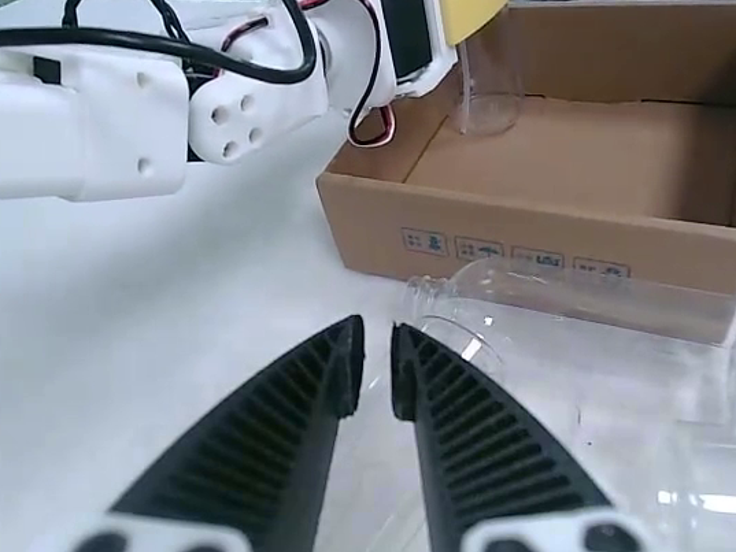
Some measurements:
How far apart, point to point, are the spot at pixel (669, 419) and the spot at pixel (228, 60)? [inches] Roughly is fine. 7 inches.
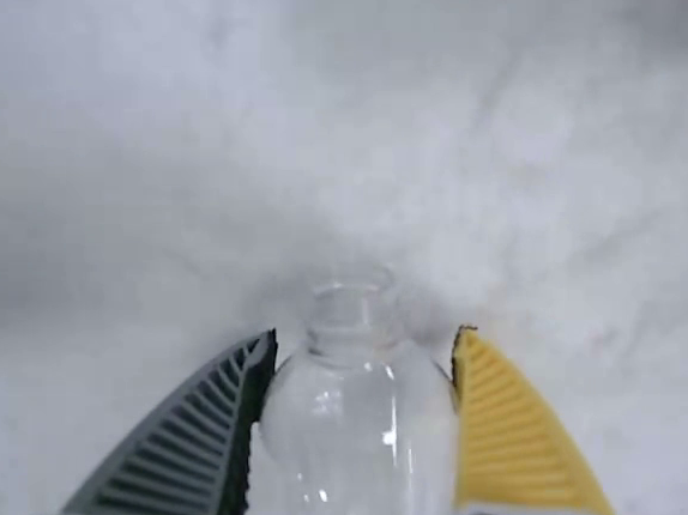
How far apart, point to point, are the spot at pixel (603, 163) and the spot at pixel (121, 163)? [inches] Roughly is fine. 4 inches.
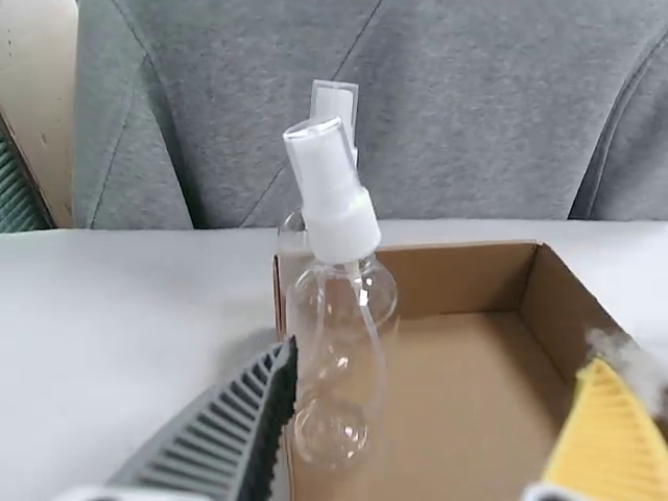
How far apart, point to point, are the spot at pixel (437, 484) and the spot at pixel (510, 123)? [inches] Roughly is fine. 10 inches.
